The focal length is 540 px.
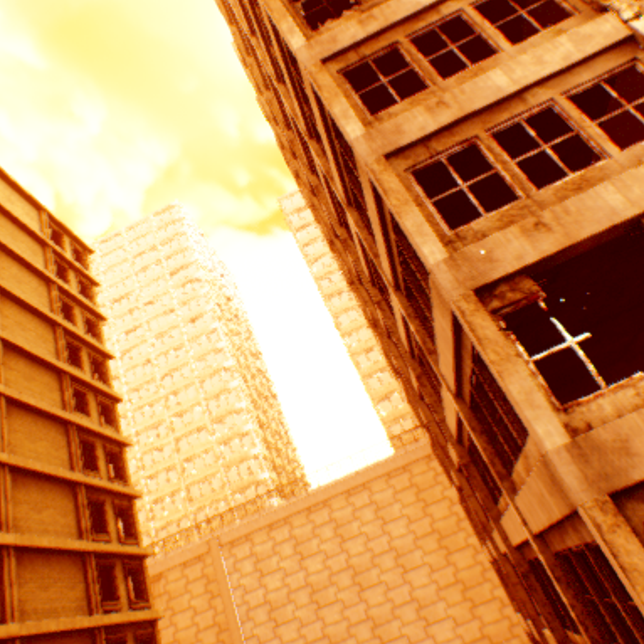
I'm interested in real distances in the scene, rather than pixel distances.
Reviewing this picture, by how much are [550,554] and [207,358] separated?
62872mm

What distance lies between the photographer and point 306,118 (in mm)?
15723

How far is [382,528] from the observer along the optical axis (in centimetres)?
4951

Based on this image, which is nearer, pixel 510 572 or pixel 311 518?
pixel 510 572

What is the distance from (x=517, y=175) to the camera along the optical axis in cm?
879

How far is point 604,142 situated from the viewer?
28.5ft

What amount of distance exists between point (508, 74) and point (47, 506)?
75.4 ft

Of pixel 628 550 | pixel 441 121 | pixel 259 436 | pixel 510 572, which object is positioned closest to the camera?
pixel 628 550

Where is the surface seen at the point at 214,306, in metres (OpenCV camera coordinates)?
(-15.39, -2.33, 74.42)

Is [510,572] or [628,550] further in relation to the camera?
[510,572]

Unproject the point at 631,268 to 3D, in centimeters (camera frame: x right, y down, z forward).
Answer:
(571, -106, 1058)

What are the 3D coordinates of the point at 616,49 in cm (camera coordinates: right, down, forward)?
(497, -468, 936)

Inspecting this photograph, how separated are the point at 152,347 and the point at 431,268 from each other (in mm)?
69579

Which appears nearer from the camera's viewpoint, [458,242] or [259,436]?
[458,242]

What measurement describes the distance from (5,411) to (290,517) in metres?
34.5

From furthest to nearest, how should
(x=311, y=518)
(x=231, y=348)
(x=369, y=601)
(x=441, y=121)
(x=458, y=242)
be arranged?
(x=231, y=348) → (x=311, y=518) → (x=369, y=601) → (x=441, y=121) → (x=458, y=242)

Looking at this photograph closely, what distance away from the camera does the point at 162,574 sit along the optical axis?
51.8m

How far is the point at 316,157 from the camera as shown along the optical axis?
16.1 metres

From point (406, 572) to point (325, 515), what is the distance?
26.8ft

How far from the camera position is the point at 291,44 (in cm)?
1112

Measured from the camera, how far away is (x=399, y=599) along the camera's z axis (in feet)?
155

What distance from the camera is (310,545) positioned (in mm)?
50158

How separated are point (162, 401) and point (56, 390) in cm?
4402
